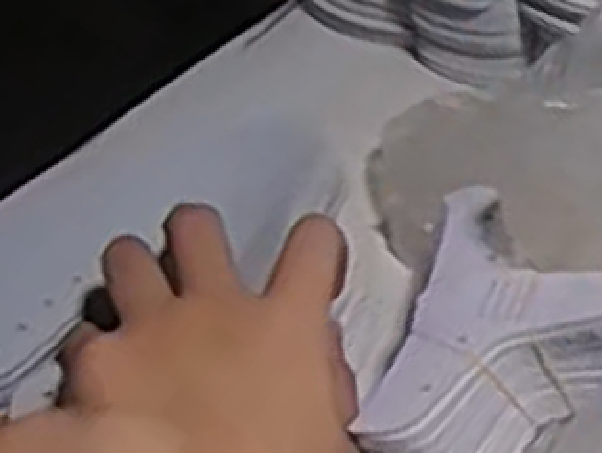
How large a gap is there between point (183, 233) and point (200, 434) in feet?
0.40

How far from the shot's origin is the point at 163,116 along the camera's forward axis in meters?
0.69

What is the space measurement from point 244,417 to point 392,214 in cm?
20.6

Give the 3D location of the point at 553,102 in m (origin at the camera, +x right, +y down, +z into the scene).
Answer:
(0.103, -0.050, 0.562)

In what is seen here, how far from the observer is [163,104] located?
0.69 meters

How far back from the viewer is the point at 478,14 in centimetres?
64.4

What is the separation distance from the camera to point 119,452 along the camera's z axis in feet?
1.03

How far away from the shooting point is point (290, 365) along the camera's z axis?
1.458 feet

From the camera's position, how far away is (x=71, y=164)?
662 mm

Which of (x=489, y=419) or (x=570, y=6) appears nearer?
(x=489, y=419)

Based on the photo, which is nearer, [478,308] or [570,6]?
[478,308]

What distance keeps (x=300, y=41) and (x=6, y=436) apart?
43.3cm

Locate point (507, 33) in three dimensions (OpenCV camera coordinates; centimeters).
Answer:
(9.6, -9.0, 64.1)

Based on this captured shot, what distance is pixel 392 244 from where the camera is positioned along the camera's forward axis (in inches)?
23.38

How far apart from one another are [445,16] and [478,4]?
29mm

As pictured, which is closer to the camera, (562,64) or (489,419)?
(489,419)

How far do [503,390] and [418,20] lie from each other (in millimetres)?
257

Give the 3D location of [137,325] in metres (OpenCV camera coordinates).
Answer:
(-0.053, 0.032, 0.462)

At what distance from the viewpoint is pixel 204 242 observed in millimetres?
491

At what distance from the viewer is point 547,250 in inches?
19.69
